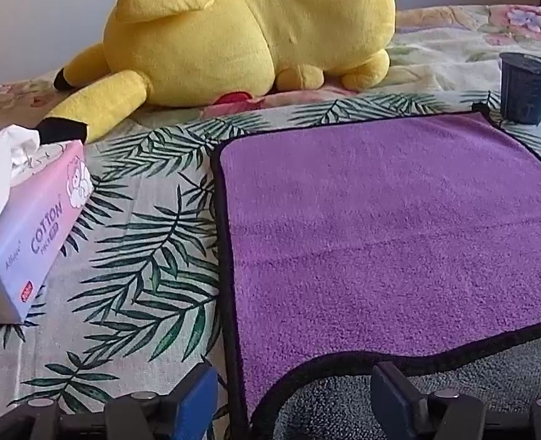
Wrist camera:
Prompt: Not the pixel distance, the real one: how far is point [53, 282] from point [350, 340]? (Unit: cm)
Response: ~20.4 cm

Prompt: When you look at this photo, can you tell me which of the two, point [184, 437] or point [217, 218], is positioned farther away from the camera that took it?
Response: point [217, 218]

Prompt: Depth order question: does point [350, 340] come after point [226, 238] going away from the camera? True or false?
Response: false

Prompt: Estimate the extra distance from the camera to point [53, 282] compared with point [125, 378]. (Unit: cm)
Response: ~8.0 cm

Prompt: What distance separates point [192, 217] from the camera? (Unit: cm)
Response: ~34.4 cm

